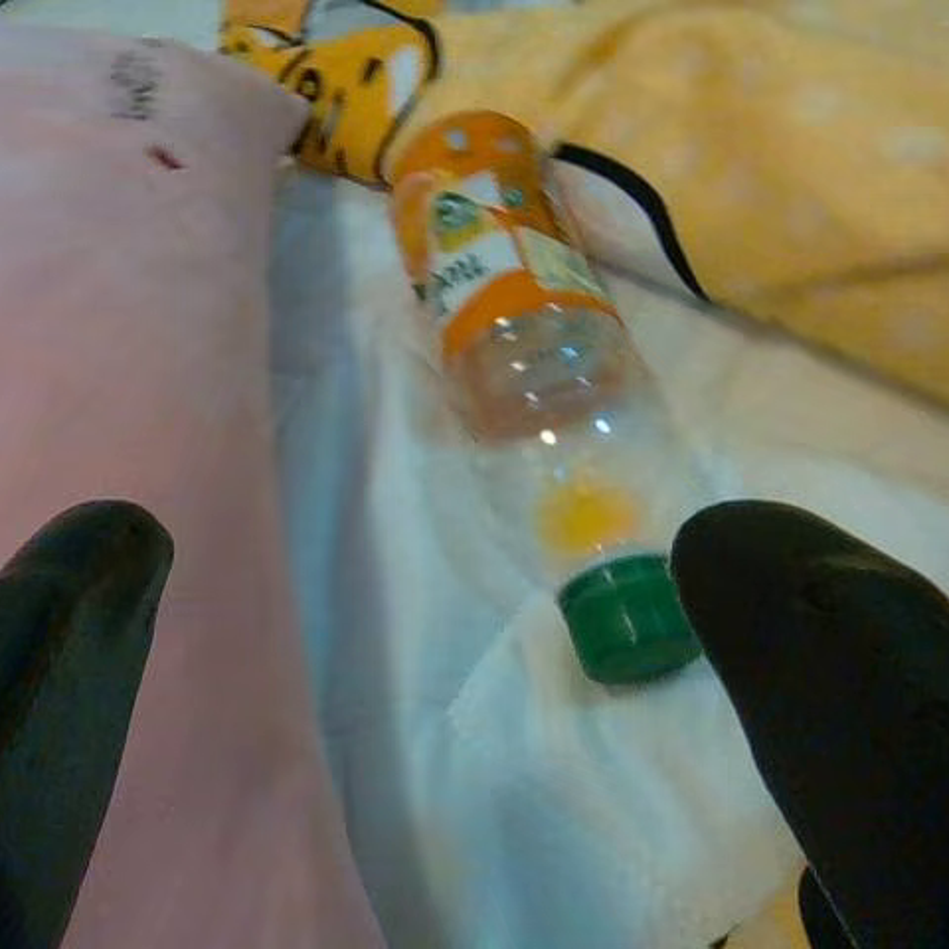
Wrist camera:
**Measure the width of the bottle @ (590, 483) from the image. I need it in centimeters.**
Approximately 5.1 cm

